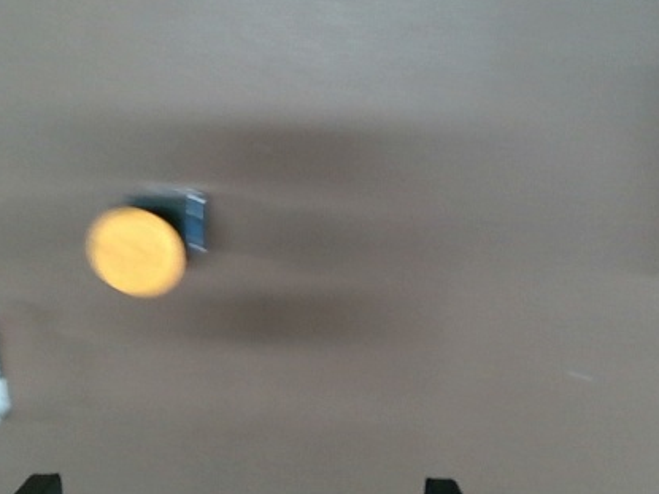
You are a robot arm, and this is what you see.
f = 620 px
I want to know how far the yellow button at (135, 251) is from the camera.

10.5 in

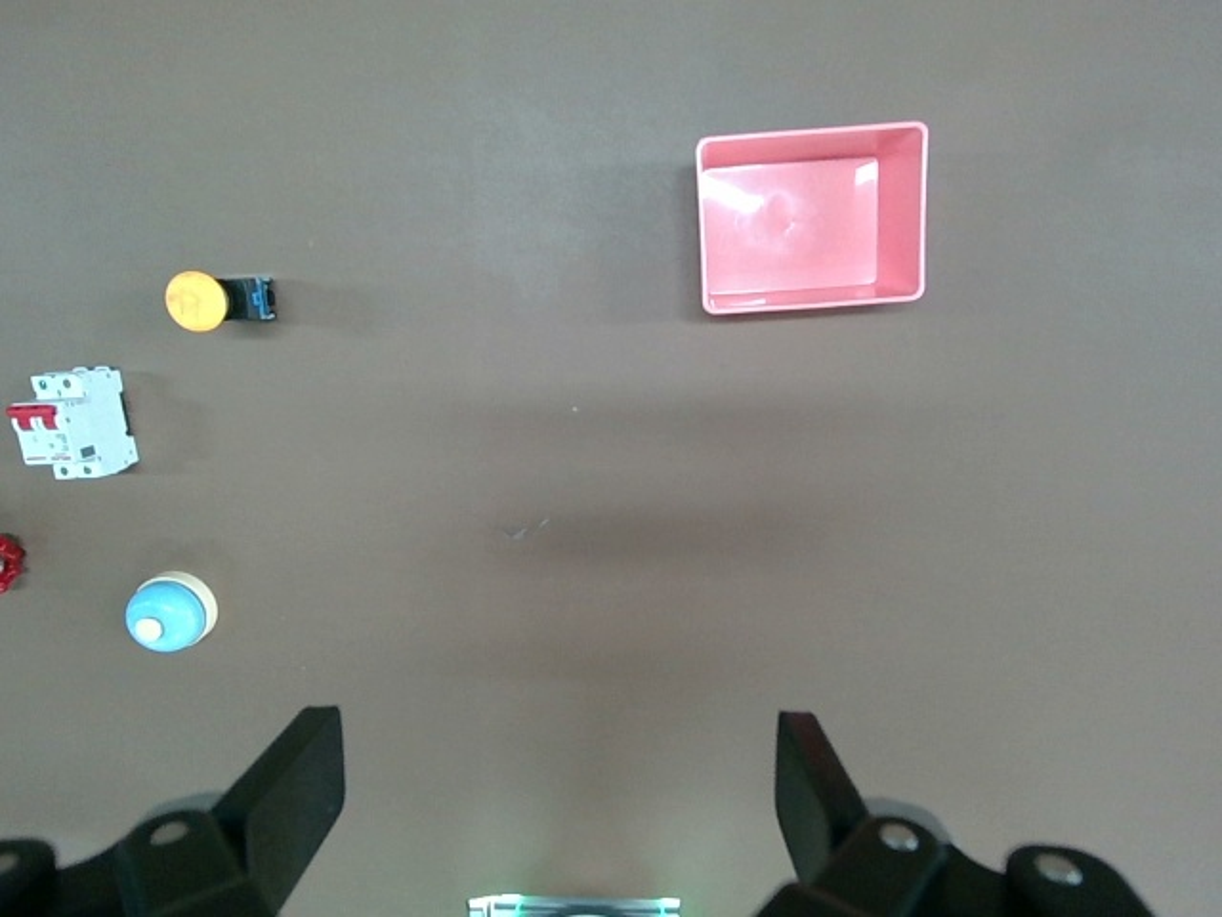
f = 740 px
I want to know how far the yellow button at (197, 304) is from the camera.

18.8 in

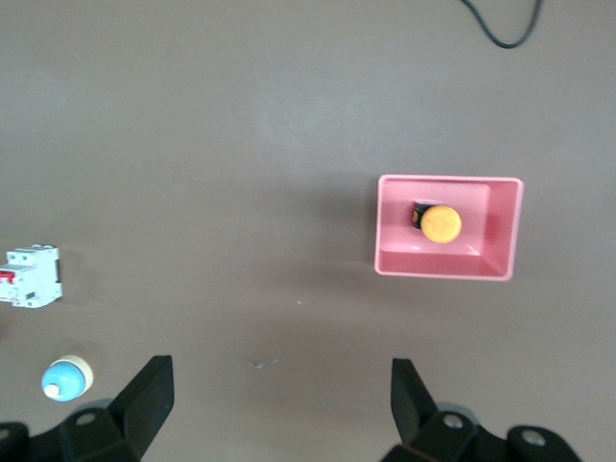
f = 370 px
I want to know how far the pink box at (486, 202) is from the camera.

17.5 in

